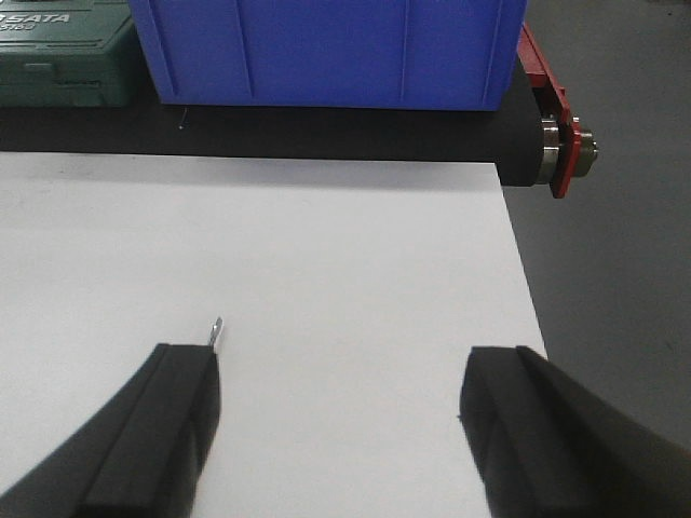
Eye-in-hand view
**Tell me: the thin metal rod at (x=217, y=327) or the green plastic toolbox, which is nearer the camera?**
The thin metal rod

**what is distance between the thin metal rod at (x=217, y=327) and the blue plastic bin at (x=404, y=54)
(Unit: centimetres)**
Approx. 38.2cm

